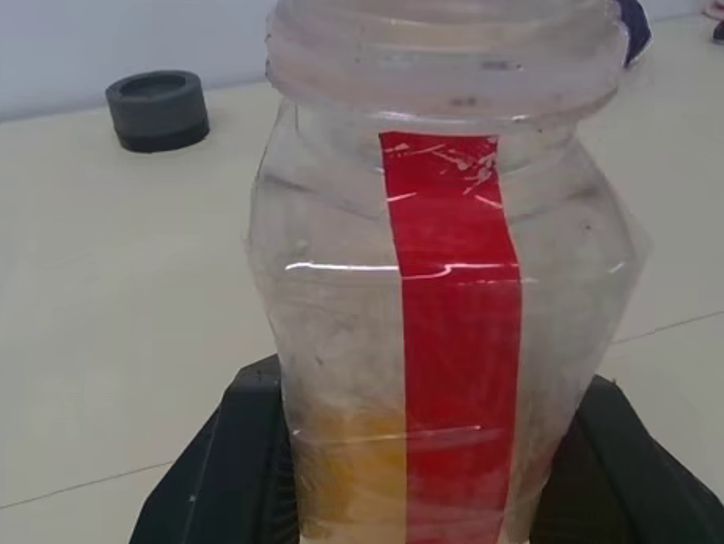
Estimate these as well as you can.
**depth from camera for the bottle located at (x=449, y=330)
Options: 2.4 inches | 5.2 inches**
2.4 inches

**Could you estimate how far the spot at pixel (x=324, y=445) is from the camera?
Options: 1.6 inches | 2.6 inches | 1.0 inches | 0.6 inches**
2.6 inches

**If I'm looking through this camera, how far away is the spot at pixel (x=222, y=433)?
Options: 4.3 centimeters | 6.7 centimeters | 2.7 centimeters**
6.7 centimeters

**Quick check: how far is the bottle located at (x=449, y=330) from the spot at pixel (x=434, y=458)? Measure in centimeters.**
1.4 centimeters

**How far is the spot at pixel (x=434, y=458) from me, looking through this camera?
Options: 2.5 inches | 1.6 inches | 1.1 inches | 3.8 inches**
2.5 inches

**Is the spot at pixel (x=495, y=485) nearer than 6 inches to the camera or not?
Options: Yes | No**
Yes

